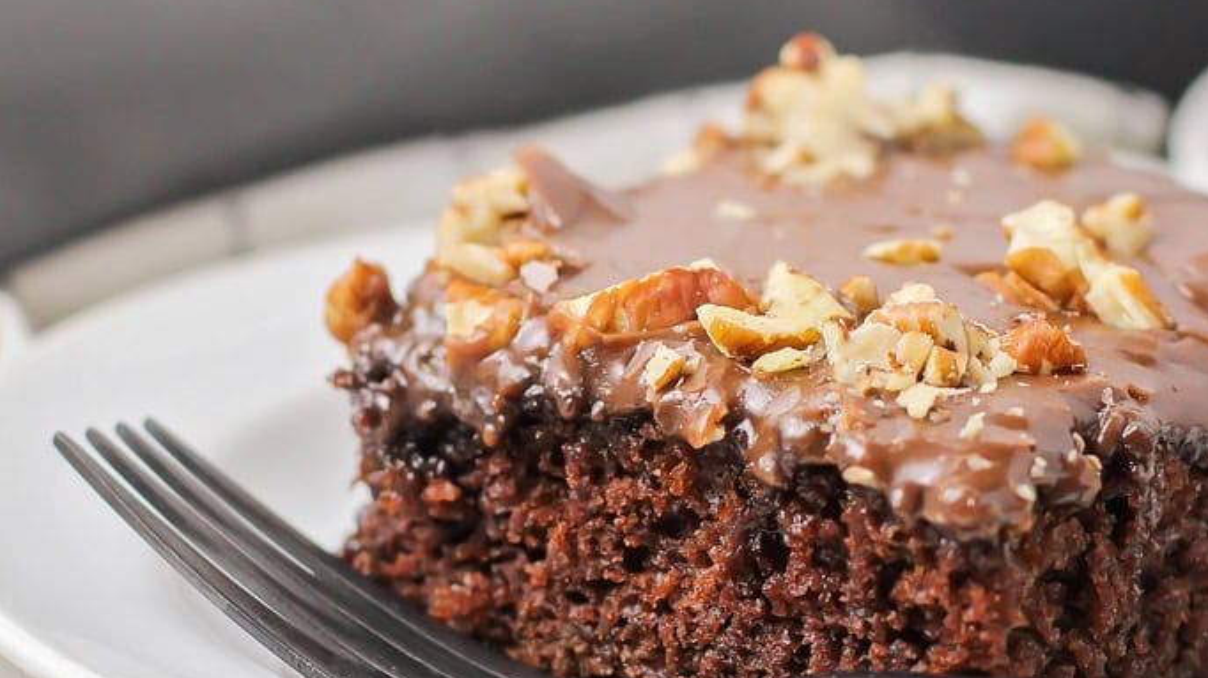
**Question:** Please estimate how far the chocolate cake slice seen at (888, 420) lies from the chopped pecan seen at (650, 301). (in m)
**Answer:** Roughly 0.030 meters.

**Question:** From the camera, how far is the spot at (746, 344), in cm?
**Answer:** Roughly 31.8 centimeters.

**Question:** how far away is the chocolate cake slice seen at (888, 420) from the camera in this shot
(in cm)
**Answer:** Roughly 30.7 centimeters.

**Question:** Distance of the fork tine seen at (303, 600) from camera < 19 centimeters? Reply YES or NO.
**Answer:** NO.

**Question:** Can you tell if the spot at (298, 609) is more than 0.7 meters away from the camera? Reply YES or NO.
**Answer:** NO.

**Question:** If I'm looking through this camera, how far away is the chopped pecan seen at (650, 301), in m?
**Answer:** Roughly 0.325 meters.

